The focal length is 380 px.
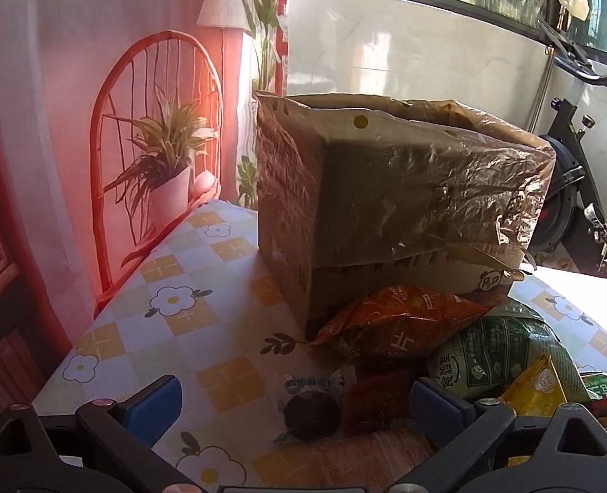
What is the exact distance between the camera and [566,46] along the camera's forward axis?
1.092 meters

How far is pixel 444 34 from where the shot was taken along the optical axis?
1307 millimetres

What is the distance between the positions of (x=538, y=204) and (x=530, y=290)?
0.175 metres

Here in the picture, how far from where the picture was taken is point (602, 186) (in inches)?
49.95

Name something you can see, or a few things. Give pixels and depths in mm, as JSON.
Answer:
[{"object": "dark red wrapper", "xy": [374, 400], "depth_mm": 284}, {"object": "dark round biscuit", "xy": [310, 405], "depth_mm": 293}, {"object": "yellow-and-white checked flower-print cloth", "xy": [179, 302], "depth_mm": 435}]

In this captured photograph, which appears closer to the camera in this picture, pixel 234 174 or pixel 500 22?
pixel 234 174

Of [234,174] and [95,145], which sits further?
[234,174]

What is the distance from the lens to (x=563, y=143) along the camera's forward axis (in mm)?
1215

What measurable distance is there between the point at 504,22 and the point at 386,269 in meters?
1.674

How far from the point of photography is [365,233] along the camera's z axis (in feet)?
1.092

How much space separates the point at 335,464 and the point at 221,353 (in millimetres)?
178

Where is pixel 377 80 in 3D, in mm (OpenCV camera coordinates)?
(281, -638, 1362)

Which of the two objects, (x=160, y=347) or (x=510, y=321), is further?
(x=160, y=347)

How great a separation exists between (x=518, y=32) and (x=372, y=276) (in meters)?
1.707

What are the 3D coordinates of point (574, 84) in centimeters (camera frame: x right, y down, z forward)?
(101.9, -64.6, 109.7)

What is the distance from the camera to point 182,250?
0.534 metres

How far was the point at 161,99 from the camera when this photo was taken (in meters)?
0.536

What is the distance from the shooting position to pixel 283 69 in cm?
111.3
